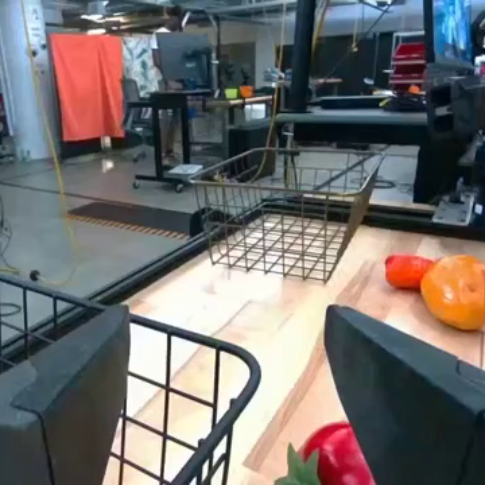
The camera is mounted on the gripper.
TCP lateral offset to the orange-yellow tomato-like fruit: Right 25.3 cm
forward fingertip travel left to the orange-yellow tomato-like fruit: 29.0 cm
